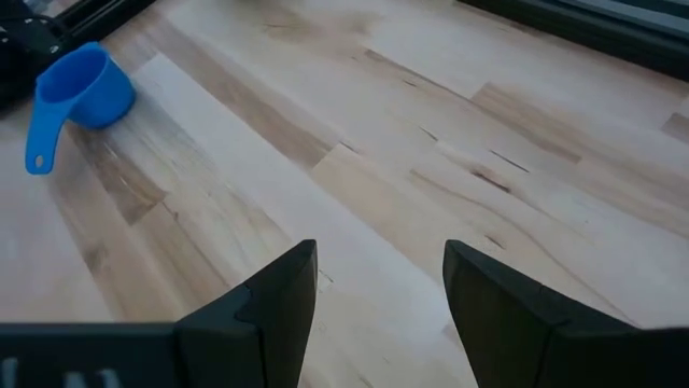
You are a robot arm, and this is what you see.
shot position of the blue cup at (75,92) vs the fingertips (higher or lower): higher
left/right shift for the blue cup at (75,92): 0.286 metres to the left
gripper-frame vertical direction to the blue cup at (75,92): up
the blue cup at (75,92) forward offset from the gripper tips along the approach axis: 0.266 metres
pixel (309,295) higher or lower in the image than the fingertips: lower
